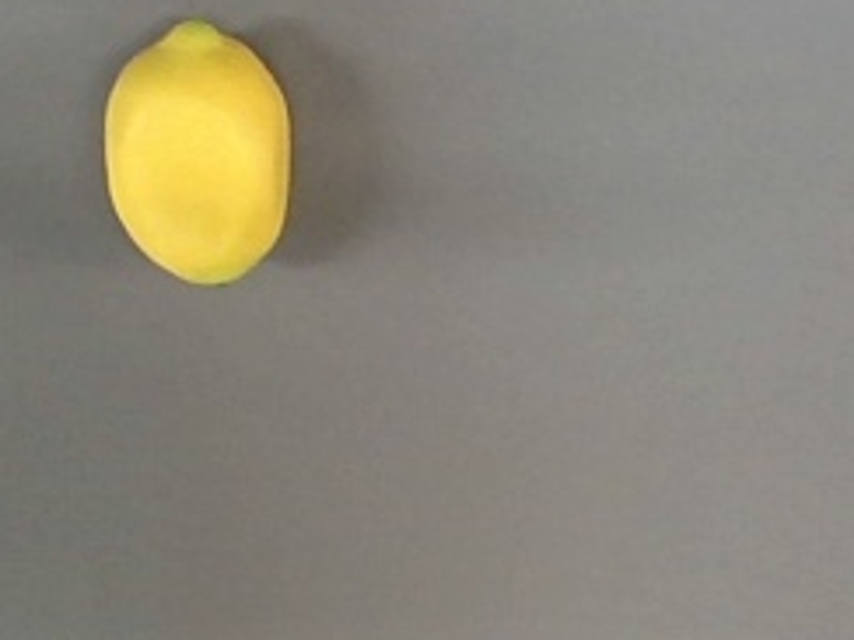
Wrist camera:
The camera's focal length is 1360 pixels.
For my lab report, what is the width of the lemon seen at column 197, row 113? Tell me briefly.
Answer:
Approximately 2.3 inches.
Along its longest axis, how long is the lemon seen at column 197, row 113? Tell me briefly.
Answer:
I'd put the lemon seen at column 197, row 113 at 3.4 inches.
